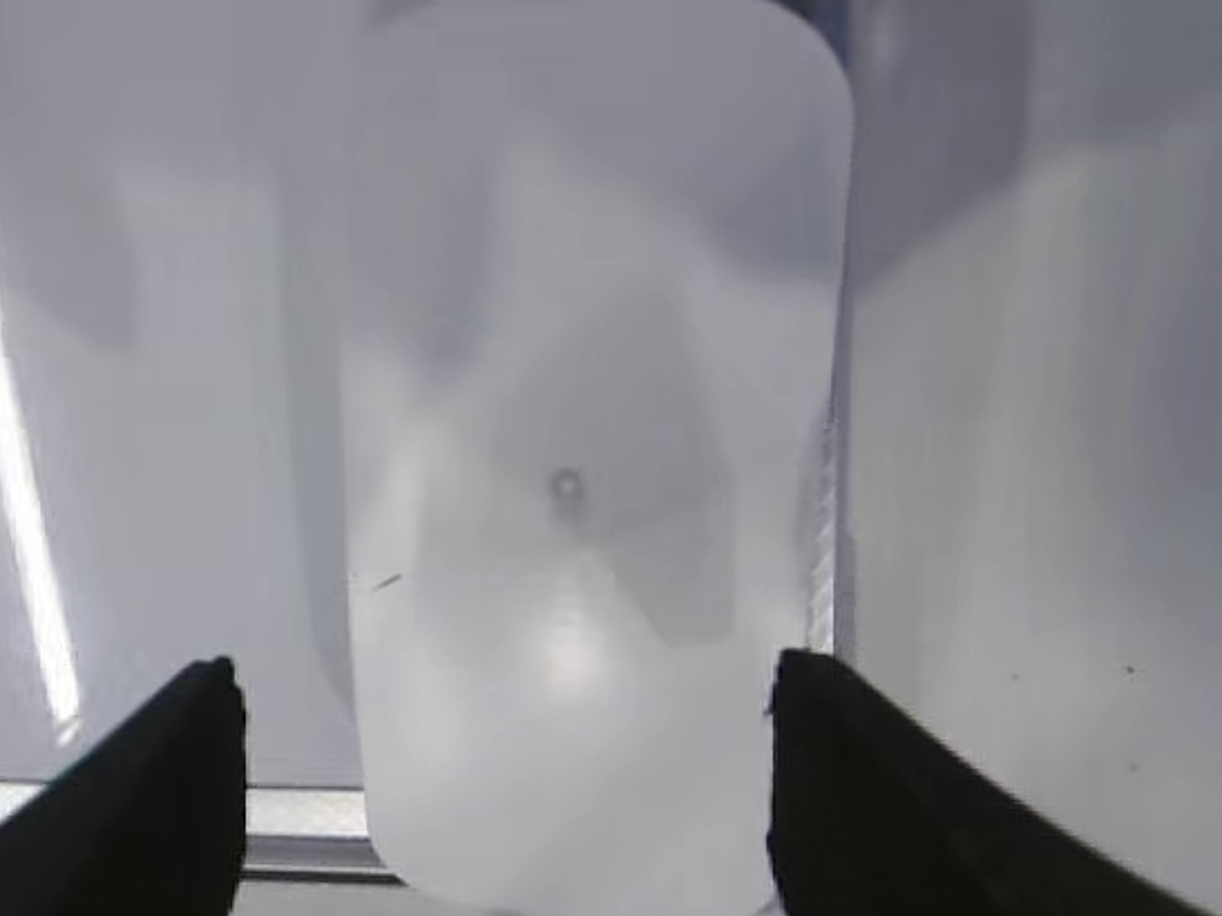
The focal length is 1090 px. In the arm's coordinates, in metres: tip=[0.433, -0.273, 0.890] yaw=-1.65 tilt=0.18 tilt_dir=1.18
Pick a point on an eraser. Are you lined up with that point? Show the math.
Eraser: at (586, 447)
Where the gripper would land: (530, 617)
Error right in the picture ≈ 0.007 m
Error up in the picture ≈ 0.024 m
Picture right, in the arm's axes = (cos(yaw), sin(yaw)) = (cos(-1.65), sin(-1.65)) = (-0.079, -0.997)
Picture up, in the arm's axes = (-sin(yaw), cos(yaw)) = (0.997, -0.079)
Move = error right × picture right + error up × picture up = 0.007 × (-0.079, -0.997) + 0.024 × (0.997, -0.079) = (0.023, -0.009) m
Goal = tip + move = (0.433, -0.273) + (0.023, -0.009) = (0.456, -0.282) m
Length of the move = √(0.023² + (-0.009)²) = 0.025 m
Lined up (within 0.02 m)? 0.025 ≥ 0.02, so no
